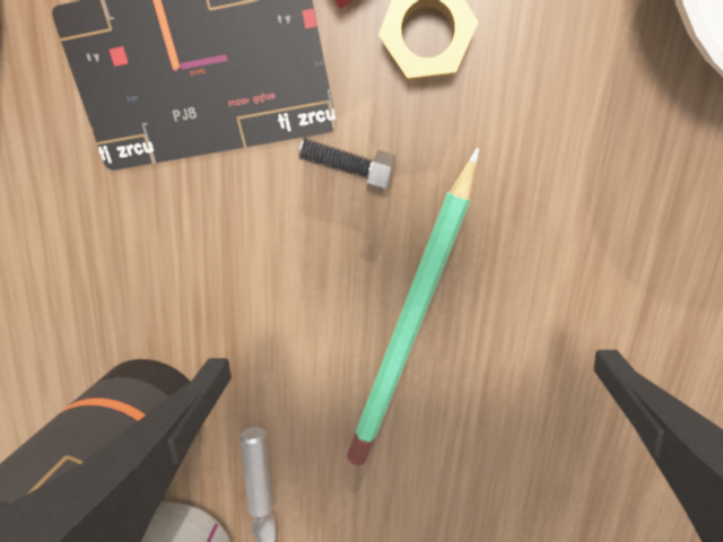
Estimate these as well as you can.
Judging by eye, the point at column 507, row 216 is 169mm from the camera.
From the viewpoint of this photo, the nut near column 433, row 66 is 144mm away.
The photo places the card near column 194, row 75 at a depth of 165mm.
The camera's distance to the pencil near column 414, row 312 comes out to 176mm.
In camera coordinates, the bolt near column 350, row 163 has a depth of 161mm.
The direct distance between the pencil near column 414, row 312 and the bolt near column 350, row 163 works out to 59mm.
